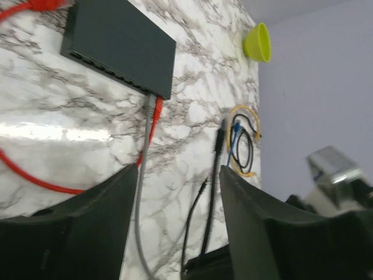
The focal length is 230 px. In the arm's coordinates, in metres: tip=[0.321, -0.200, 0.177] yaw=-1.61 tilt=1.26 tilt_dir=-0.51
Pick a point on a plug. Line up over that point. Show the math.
Plug: at (152, 104)
Where the gripper would land: (60, 172)
Offset right in the image: about 0.114 m
Offset up in the image: about 0.099 m
Image right, in the arm's axes = (cos(yaw), sin(yaw)) = (cos(-1.61), sin(-1.61)) = (-0.039, -0.999)
Image up, in the arm's axes = (-sin(yaw), cos(yaw)) = (0.999, -0.039)
Move = offset right * image right + offset up * image up = 0.114 * (-0.039, -0.999) + 0.099 * (0.999, -0.039) = (0.094, -0.118) m
Target = tip + move = (0.321, -0.200) + (0.094, -0.118) = (0.415, -0.318) m
Length of the move = sqrt(0.094^2 + (-0.118)^2) = 0.151 m
Already lined up (within 0.02 m)? 0.151 >= 0.02, so no
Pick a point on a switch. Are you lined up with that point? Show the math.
Switch: at (119, 41)
Where the gripper would land: (60, 172)
Offset right in the image: about 0.043 m
Offset up in the image: about 0.159 m
Image right, in the arm's axes = (cos(yaw), sin(yaw)) = (cos(-1.61), sin(-1.61)) = (-0.039, -0.999)
Image up, in the arm's axes = (-sin(yaw), cos(yaw)) = (0.999, -0.039)
Move = offset right * image right + offset up * image up = 0.043 * (-0.039, -0.999) + 0.159 * (0.999, -0.039) = (0.157, -0.049) m
Target = tip + move = (0.321, -0.200) + (0.157, -0.049) = (0.478, -0.249) m
Length of the move = sqrt(0.157^2 + (-0.049)^2) = 0.164 m
Lined up (within 0.02 m)? 0.164 >= 0.02, so no
